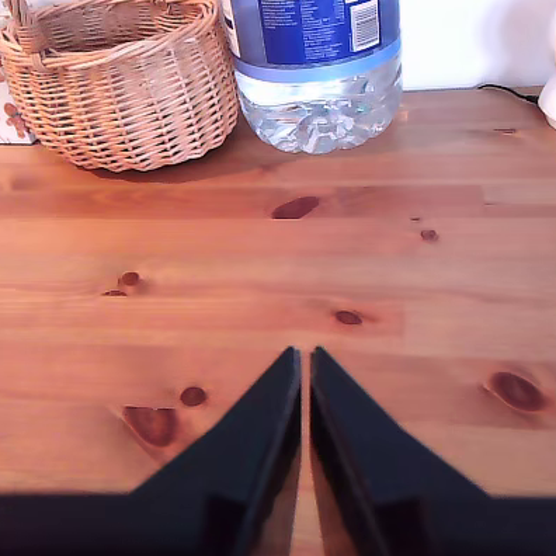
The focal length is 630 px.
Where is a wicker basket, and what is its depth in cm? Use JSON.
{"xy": [121, 79], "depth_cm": 51.9}
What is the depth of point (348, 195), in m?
0.518
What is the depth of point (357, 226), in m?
0.481
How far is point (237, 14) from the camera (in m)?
0.520
